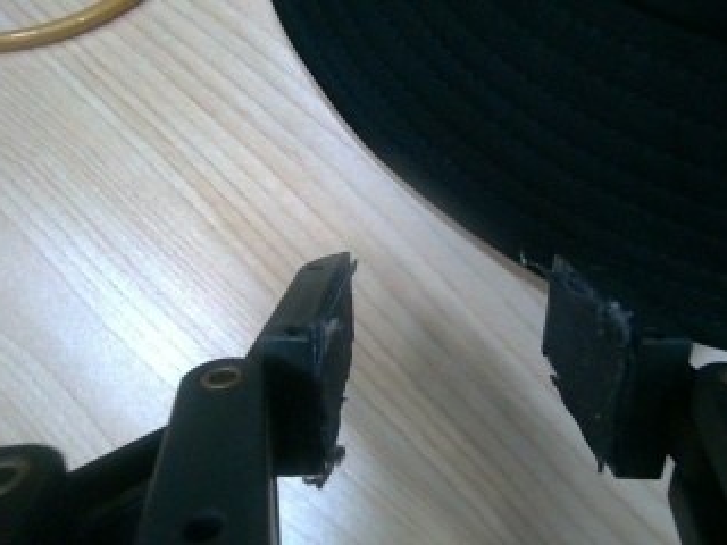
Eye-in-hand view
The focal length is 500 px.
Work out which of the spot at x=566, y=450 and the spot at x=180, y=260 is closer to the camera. The spot at x=566, y=450 is closer to the camera.
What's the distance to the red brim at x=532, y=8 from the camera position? I can't see the red brim here.
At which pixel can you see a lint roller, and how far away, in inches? I can't find the lint roller in this picture.
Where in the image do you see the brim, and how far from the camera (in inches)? x=628, y=160, 4.8 in
